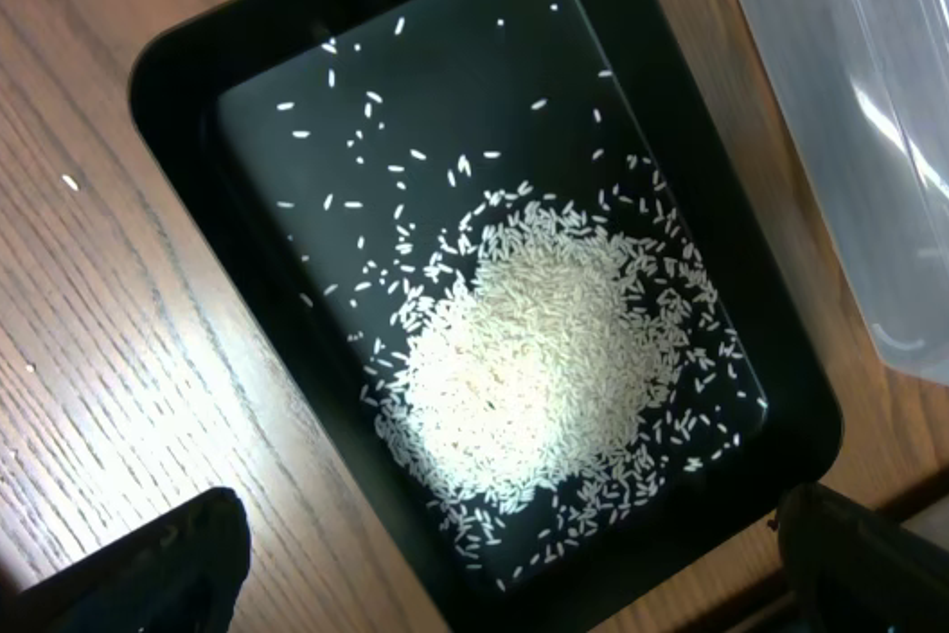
How far does the hand need to go straight ahead to be even with the black tray @ (203,85)? Reply in plain English.

Along the tool axis, the black tray @ (203,85) sits beyond the tool tip by 6.4in.

Do the fingers need to come up or go down in the wrist cam's view to aim at the black tray @ (203,85)? Reply in plain English.

To aim directly at the black tray @ (203,85), the end effector must shift, in its own camera frame, up.

side-to-side offset of the black tray @ (203,85) from fingertips
Reply in plain English.

To line the gripper up with the black tray @ (203,85), it needs to move 4.5in left.

